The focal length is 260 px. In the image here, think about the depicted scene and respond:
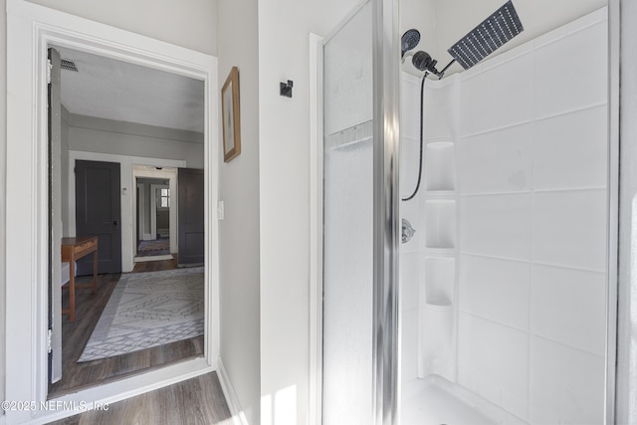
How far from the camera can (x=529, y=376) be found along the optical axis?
1317 millimetres

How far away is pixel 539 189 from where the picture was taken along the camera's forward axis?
129 cm

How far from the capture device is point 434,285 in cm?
173

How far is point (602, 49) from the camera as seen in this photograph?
1.08 m

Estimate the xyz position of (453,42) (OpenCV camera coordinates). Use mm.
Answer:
(868, -1095, 1677)

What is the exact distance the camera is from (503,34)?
1151 millimetres

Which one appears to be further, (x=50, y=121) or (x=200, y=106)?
(x=200, y=106)

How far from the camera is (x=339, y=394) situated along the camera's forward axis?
3.32ft

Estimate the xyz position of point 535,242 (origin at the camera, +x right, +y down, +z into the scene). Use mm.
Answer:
(1085, 149, 1300)

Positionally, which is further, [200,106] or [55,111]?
[200,106]

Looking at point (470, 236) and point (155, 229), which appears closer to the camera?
point (470, 236)

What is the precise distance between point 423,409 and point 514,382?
20.4 inches

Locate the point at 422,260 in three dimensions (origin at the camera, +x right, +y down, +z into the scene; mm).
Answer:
(682, 313, 1707)

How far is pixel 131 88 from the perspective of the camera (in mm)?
3260

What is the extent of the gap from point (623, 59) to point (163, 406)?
7.58ft

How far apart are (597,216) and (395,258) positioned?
105 cm

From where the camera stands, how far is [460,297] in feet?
5.38

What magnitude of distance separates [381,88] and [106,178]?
5356mm

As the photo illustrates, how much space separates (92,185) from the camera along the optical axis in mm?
4355

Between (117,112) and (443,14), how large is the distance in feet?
15.3

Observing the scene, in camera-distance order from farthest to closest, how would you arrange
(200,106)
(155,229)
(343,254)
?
(155,229)
(200,106)
(343,254)

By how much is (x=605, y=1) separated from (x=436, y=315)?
1707 millimetres

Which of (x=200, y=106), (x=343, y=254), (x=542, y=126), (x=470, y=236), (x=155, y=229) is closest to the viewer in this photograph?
(x=343, y=254)
